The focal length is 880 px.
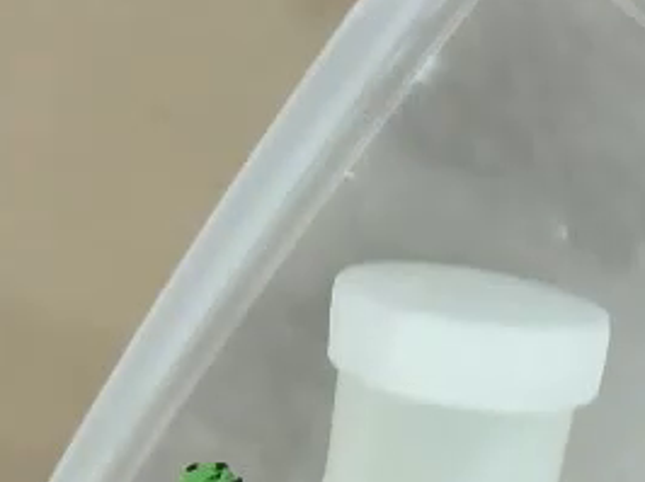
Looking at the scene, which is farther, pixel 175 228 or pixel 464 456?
pixel 175 228

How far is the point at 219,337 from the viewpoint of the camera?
201mm

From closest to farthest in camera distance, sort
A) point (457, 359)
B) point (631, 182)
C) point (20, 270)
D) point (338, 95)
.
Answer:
point (338, 95) → point (457, 359) → point (631, 182) → point (20, 270)

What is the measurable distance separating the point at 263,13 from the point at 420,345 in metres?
0.080

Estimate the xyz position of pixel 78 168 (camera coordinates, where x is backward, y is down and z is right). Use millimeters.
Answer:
(-193, -16, -55)

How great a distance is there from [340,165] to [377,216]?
0.014m

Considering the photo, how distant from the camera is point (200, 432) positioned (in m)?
0.211

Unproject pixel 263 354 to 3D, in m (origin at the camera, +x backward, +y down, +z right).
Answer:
(-0.202, 0.026, -0.014)

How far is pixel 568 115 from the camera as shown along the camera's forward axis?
17.5 centimetres

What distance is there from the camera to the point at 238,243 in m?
0.116

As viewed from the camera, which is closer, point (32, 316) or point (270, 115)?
point (270, 115)

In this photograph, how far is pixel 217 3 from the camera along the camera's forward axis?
0.177 m

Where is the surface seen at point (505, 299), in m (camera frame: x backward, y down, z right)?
(-0.153, 0.010, 0.032)

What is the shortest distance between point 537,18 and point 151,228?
9.5 centimetres

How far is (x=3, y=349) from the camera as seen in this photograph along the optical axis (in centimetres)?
21.2

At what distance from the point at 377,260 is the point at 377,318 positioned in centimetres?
4.9

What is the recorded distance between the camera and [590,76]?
0.171m

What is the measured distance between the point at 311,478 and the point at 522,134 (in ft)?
0.322

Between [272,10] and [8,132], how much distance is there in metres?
0.067

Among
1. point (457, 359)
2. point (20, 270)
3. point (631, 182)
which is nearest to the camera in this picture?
point (457, 359)

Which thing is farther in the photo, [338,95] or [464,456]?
[464,456]

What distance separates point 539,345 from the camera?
0.443 feet

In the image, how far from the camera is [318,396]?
204mm
